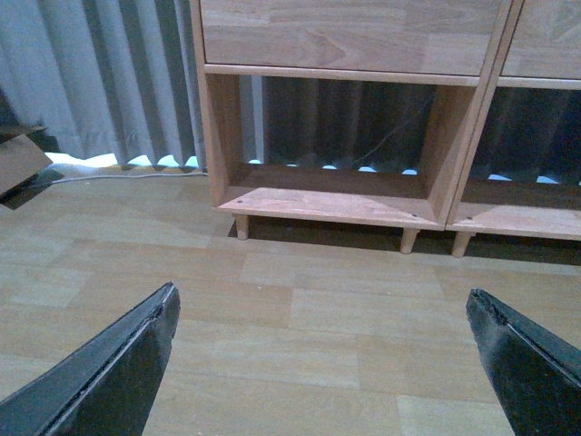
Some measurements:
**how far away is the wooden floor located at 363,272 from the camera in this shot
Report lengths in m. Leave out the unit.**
0.903

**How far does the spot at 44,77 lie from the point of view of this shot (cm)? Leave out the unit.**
101.3

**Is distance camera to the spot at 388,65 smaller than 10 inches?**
no

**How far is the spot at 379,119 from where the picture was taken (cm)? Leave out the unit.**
105.1

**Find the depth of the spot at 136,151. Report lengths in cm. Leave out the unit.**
119.0

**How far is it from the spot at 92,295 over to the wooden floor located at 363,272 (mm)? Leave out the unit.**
646

